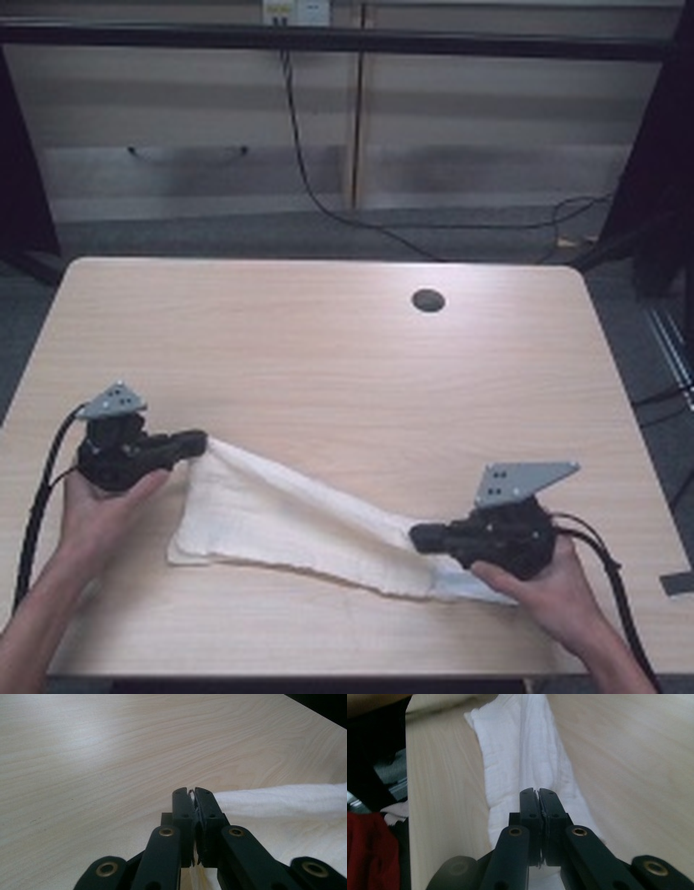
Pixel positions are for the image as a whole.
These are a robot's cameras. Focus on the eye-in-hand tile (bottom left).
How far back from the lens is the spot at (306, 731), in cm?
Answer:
36.2 cm or so.
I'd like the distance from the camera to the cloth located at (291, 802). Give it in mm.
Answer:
It's roughly 206 mm from the lens.
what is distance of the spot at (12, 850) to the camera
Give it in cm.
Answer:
11.5 cm, roughly.
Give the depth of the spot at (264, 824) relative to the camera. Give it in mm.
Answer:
Its depth is about 184 mm.
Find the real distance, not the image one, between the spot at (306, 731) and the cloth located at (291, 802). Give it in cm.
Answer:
About 24.4 cm.
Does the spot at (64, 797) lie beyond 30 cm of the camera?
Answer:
No
